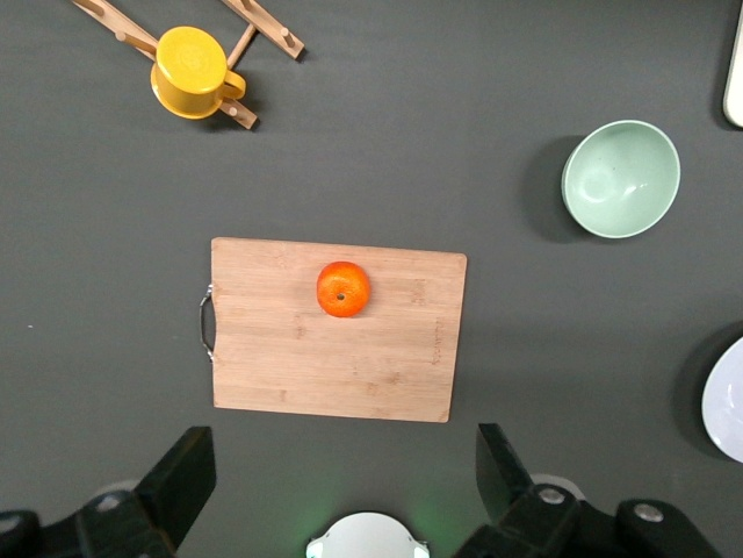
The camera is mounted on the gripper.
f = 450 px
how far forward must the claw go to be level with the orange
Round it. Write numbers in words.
thirty-seven centimetres
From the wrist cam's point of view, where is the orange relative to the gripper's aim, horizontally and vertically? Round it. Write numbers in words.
left by three centimetres, then up by two centimetres
